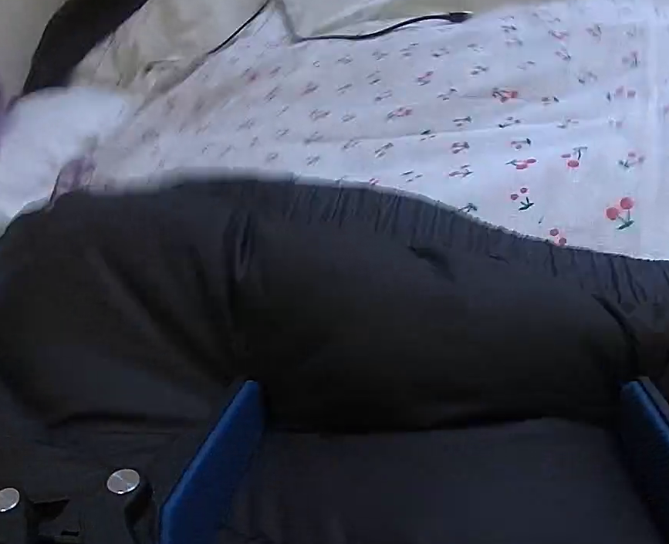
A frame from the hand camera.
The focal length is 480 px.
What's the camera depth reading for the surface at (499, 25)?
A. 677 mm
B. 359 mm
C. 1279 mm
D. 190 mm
B
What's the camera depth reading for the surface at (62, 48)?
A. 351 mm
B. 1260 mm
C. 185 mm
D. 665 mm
D
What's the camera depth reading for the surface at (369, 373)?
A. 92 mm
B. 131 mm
B
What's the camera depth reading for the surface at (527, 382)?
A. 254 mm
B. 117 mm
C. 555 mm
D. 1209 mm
B
